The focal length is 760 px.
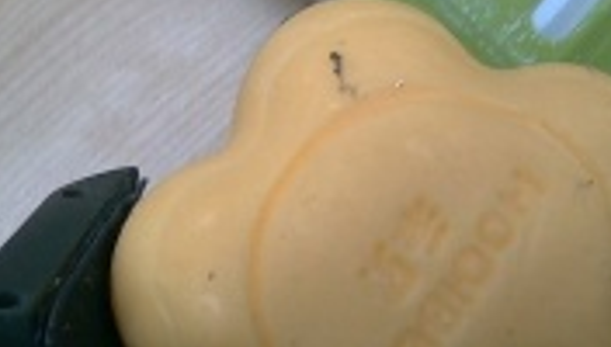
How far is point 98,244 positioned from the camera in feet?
0.254

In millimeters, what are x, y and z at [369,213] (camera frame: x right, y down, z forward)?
(6, 4, 65)

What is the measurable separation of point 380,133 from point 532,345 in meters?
0.023

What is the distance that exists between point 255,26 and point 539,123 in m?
0.110

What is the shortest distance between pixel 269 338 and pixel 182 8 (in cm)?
11.9

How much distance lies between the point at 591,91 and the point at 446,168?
0.073 feet

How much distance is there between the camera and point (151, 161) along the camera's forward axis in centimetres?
17.0

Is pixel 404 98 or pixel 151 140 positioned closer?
pixel 404 98

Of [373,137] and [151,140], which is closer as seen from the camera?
[373,137]

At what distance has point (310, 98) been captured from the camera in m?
0.071

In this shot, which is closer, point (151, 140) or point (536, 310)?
point (536, 310)

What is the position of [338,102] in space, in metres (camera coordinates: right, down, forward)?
(0.003, -0.007, 0.070)

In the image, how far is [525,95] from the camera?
7.4 centimetres

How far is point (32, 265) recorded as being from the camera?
71 mm

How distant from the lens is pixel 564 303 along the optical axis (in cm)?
6.7

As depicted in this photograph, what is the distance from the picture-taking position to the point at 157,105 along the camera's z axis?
0.558 feet

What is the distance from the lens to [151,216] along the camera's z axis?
7.4 cm

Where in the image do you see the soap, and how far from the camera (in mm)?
[407, 300], 66 mm
